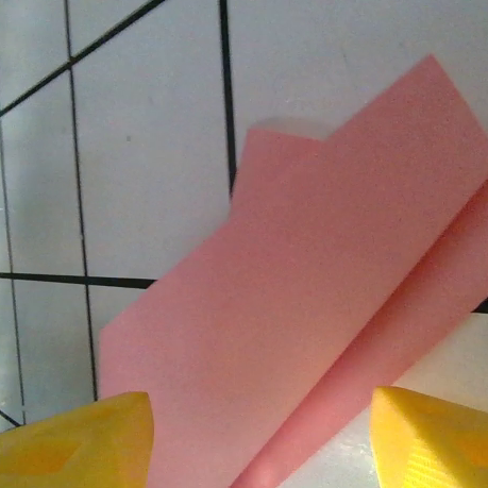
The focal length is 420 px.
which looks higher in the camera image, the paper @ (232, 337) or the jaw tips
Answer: The paper @ (232, 337).
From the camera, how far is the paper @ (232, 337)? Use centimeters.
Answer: 13 cm.
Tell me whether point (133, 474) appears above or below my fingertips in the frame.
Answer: Below.
